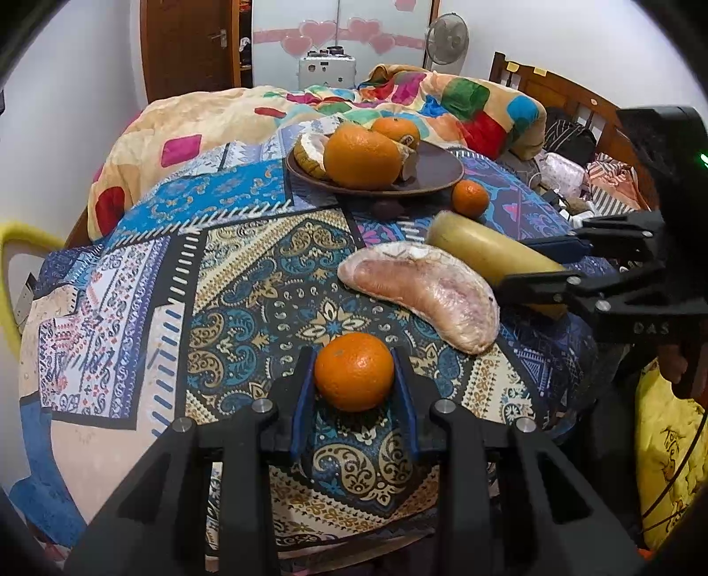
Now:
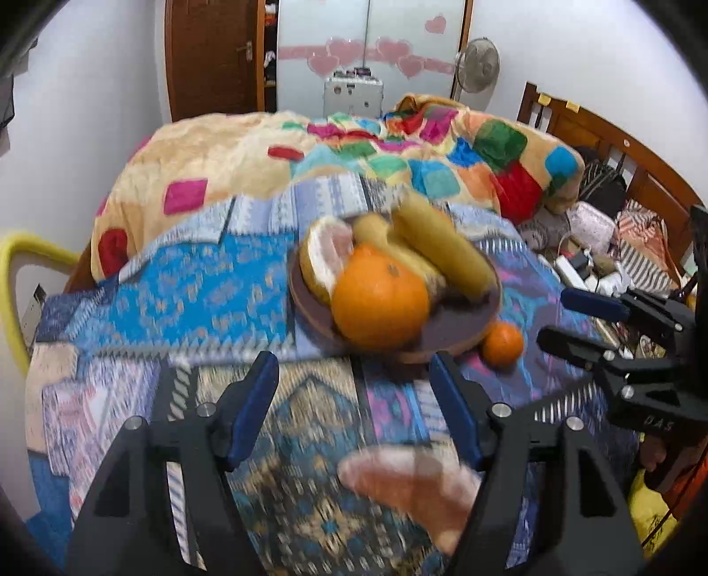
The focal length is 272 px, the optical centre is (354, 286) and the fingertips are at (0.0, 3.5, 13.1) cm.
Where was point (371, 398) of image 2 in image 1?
[361, 229]
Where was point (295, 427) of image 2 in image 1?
[296, 250]
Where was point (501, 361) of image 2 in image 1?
[469, 206]
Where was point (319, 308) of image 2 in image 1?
[312, 178]
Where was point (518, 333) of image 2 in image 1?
[483, 190]
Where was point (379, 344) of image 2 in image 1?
[365, 184]
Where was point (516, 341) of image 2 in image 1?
[481, 194]
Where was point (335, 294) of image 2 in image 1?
[326, 149]
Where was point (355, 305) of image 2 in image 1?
[343, 149]
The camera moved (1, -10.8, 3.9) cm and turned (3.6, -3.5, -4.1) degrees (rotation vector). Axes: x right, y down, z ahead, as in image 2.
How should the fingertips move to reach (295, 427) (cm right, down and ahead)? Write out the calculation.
Same point in image 1: (296, 250)
Lens distortion: too large to triangulate
Depth ~ 15.7 cm
Right of the camera ~ -3.9 cm
Down from the camera ~ 9.2 cm
From the fingertips = (right, down, depth) - fingertips = (-3.9, 9.2, 15.7) - (0.0, 3.5, 13.1) = (-3.9, 5.7, 2.6) cm
Would the fingertips close on that exact spot? no
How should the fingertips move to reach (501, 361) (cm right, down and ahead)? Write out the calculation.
Same point in image 1: (469, 206)
Lens distortion: too large to triangulate
Depth ~ 18.1 cm
Right of the camera ~ 11.2 cm
Down from the camera ~ 5.8 cm
From the fingertips = (right, down, depth) - fingertips = (11.2, 5.8, 18.1) - (0.0, 3.5, 13.1) = (11.2, 2.3, 5.0) cm
Would the fingertips close on that exact spot? no
